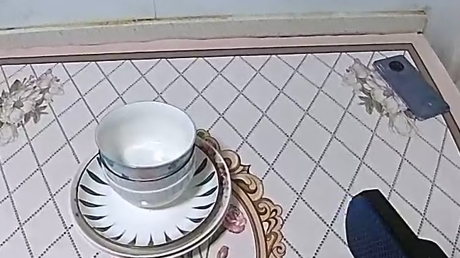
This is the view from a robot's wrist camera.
Which image direction, right or left, takes a centred tool toward the top bowl at (145, 140)?
Answer:
left
Is the phone farther from the right or left edge of the photo?
Answer:
left
Taking min over x of the image's centre point and the phone, which would be picked, the centre or the object?
Answer:
the centre
